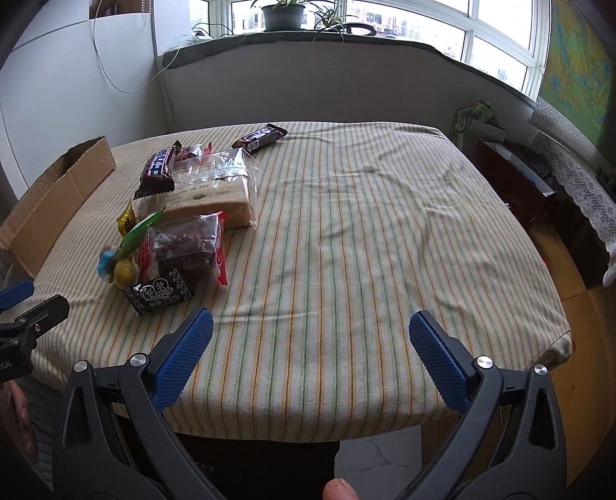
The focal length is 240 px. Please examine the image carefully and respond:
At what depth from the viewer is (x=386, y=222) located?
0.681ft

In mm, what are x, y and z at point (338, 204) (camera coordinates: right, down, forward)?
(29, -37, 224)

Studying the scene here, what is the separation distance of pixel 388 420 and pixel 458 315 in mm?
91

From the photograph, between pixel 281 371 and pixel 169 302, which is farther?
pixel 169 302

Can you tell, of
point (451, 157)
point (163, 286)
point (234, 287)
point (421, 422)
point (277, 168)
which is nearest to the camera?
point (421, 422)

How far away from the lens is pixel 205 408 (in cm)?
10.5

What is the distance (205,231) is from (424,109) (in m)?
0.859

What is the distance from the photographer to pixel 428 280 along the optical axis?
16.6 cm

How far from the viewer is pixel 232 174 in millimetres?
189

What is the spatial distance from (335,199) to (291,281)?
0.102 metres

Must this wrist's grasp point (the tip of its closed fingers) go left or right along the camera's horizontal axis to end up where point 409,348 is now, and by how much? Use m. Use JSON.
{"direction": "right", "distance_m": 0.064}

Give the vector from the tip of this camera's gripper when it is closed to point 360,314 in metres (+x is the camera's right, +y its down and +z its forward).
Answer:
(0.032, 0.011, 0.019)

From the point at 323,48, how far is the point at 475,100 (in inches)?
23.40

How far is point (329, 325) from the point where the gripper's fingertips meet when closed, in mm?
25

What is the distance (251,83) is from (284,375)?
80.8 centimetres

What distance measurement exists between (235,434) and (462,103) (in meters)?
1.040

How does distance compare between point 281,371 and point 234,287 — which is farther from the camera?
point 234,287

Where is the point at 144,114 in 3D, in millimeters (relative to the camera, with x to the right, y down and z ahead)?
(-554, -433, 566)

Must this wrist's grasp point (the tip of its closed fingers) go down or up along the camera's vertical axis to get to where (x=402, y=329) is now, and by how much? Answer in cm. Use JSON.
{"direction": "down", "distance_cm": 2.1}

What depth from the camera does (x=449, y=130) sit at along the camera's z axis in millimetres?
731

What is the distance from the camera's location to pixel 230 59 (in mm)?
563

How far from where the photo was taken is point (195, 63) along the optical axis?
1.828ft

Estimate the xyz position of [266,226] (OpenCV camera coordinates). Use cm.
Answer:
(-3.6, -1.4, 20.1)

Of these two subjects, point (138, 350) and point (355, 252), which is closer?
point (138, 350)

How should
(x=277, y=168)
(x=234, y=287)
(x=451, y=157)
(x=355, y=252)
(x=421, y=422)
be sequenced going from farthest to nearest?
(x=451, y=157) → (x=277, y=168) → (x=355, y=252) → (x=234, y=287) → (x=421, y=422)

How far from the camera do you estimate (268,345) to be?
0.134 m

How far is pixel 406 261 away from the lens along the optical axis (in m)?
0.177
